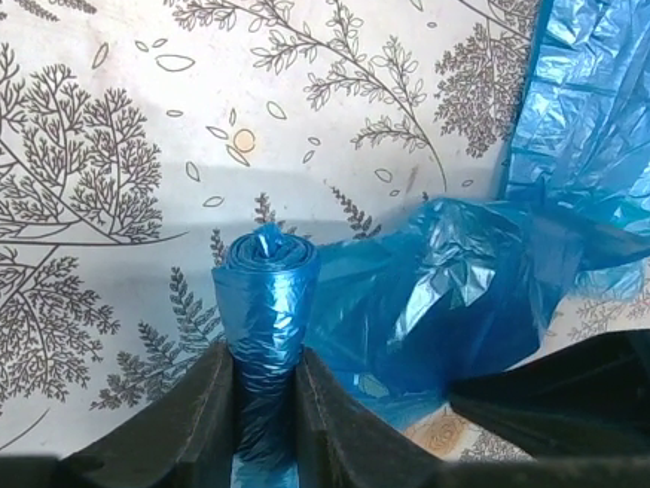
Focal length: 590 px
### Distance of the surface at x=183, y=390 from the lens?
~4.1 inches

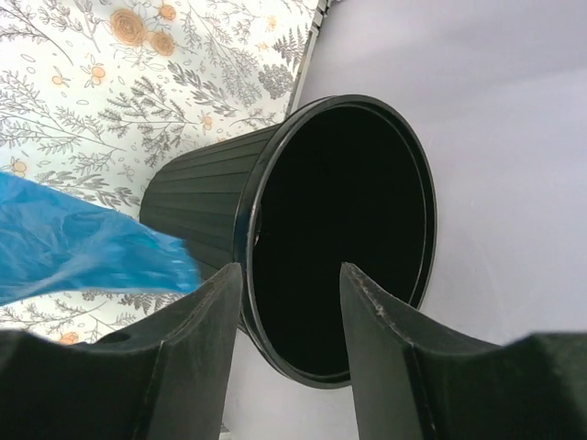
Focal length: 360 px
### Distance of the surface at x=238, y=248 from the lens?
~8.8 inches

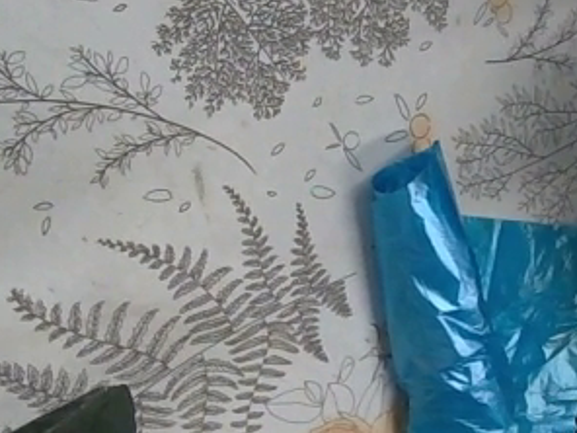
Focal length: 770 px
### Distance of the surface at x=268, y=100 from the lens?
~10.0 inches

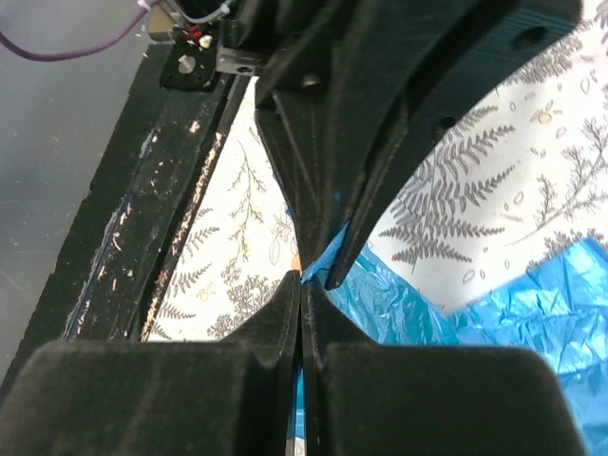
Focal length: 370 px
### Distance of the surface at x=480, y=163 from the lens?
~9.9 inches

